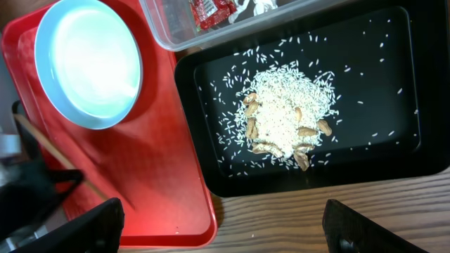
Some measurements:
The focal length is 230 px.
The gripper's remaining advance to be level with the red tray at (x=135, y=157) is 24.1 centimeters.
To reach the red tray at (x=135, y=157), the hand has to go left.
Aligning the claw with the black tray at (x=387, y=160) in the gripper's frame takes 19.7 centimeters right and 7.9 centimeters down.
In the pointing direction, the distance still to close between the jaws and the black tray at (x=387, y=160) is 16.0 centimeters.
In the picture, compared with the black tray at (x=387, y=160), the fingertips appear lower.
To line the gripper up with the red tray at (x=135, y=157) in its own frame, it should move 14.3 centimeters left and 12.8 centimeters down.
